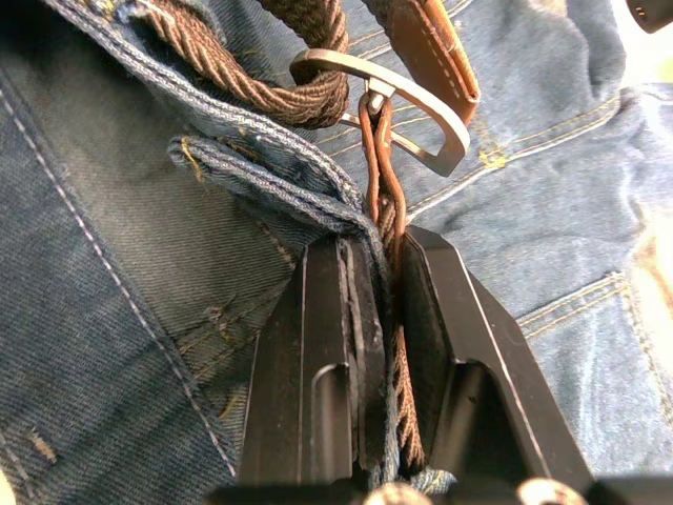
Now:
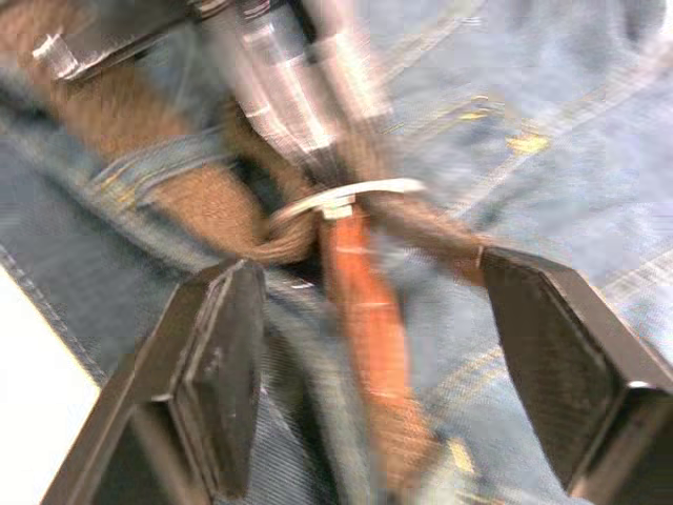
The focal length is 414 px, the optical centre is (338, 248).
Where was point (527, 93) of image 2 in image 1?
[495, 110]
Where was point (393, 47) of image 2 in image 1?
[375, 30]
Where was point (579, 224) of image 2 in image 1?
[527, 247]
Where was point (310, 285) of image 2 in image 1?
moved
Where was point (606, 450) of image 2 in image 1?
on the gripper
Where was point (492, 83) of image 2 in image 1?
hidden
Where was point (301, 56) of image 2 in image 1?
out of view
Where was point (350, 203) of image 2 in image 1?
moved
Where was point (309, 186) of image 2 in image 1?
moved
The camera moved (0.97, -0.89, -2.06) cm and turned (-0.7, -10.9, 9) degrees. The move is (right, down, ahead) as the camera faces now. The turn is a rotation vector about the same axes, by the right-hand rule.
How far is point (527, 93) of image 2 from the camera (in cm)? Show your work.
In image 1: (495, 110)
Lens distortion: small
Corrected for the turn = (495, 110) rotated by (0.7, 10.9, -9) degrees = (567, 60)
Shift in x = 567 - 527 = 40 px
Pixels from centre = 567 - 338 = 229 px
Depth = (focal length × move right - pixels from centre × move ahead) / shift = (414 × 0.97 - 229 × (-2.06)) / 40 = (401.58 - (-471.74)) / 40 = 873.32 / 40 = 21.8 cm
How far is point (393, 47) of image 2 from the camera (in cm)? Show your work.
In image 1: (375, 30)
Lens distortion: small
Corrected for the turn = (375, 30) rotated by (0.7, 10.9, -9) degrees = (420, 8)
Shift in y = 8 - 47 = -39 px
Pixels from centre = 8 - 248 = -240 px
Depth = (focal length × move down - pixels from centre × move ahead) / shift = (414 × (-0.89) - (-240) × (-2.06)) / (-39) = (-368.46 - 494.4) / (-39) = -862.86 / (-39) = 22.1 cm
